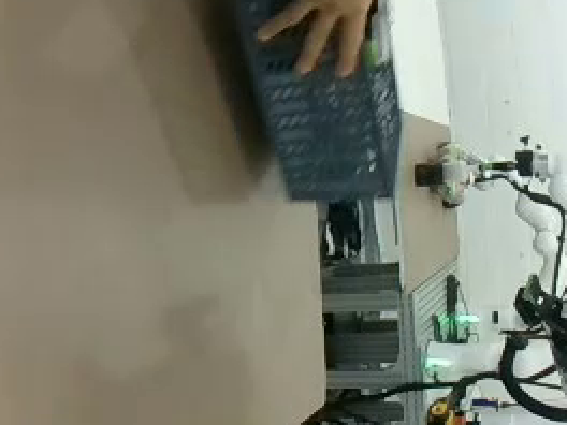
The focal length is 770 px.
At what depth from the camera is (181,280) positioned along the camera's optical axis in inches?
29.75

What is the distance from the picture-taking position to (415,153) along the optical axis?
290.9cm

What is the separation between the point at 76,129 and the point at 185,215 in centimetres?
19.1

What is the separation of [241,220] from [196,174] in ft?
0.37

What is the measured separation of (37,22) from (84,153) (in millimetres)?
115

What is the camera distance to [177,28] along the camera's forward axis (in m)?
0.78

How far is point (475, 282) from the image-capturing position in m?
4.42

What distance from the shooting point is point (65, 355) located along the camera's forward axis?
1.877ft

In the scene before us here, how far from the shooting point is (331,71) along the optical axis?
85.4 cm

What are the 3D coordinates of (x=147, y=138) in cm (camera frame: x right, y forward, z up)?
(-12.5, 71.1, 7.0)

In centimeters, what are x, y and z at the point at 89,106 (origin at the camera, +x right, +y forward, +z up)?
(-16.0, 62.8, 9.0)

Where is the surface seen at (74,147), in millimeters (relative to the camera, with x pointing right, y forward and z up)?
(-167, 606, 55)

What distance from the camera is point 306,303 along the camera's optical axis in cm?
109.2

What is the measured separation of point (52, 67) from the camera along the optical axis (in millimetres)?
584

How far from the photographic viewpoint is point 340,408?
296.6cm

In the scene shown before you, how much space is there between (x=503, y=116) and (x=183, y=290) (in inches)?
162.08

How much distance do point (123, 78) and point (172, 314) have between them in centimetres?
23.0
